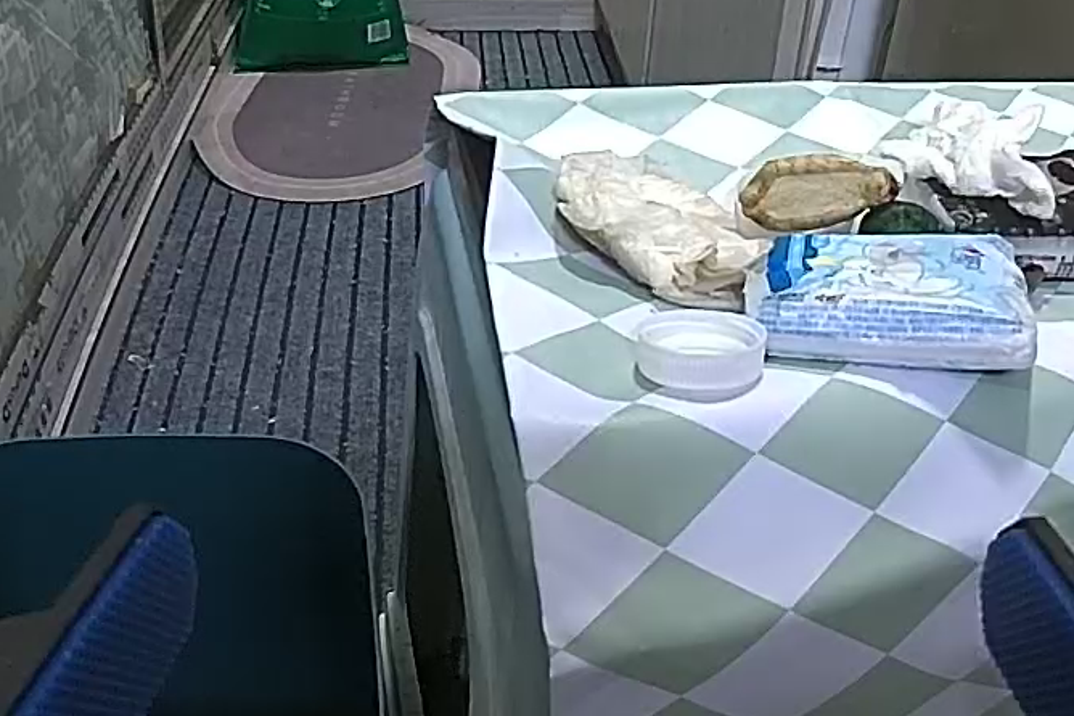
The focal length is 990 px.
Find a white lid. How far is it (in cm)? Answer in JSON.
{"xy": [698, 348], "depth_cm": 24.0}
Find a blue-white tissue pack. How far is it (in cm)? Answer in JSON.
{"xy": [904, 300], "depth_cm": 23.6}
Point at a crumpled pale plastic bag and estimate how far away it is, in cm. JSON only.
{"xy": [647, 222], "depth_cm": 27.8}
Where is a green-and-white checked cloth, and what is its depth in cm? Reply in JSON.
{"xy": [848, 528], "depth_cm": 21.2}
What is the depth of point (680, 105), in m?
0.37
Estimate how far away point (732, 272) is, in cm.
27.3
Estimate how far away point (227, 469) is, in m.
0.45
